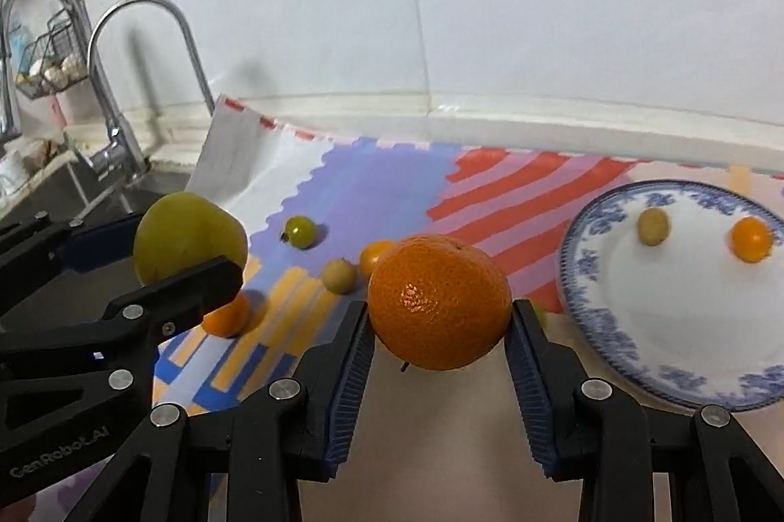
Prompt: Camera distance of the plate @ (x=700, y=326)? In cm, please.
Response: 22.1 centimetres

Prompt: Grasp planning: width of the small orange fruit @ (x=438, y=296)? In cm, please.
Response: 3.9 centimetres

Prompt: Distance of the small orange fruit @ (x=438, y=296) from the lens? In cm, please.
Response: 10.1 centimetres

